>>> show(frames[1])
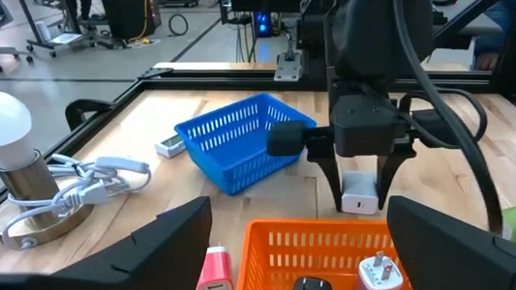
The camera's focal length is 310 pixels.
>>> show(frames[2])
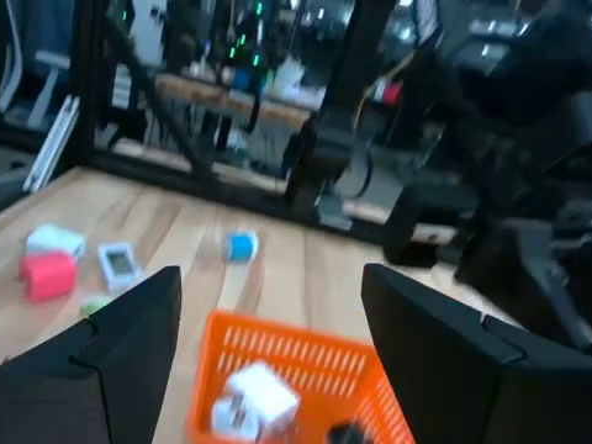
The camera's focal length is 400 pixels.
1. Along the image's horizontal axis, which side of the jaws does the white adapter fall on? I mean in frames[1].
right
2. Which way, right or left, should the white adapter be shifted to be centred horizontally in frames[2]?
right
